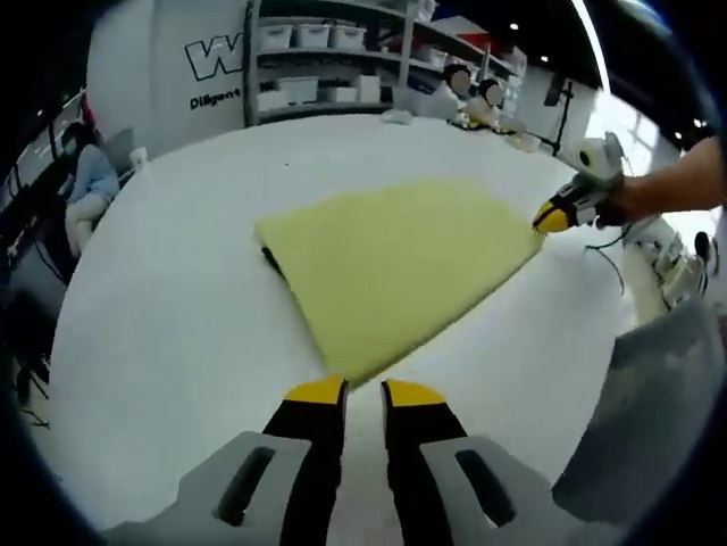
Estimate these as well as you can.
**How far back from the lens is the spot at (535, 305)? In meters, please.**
0.213

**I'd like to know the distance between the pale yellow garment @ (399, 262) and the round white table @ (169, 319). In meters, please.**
0.231

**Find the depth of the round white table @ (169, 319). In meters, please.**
0.164

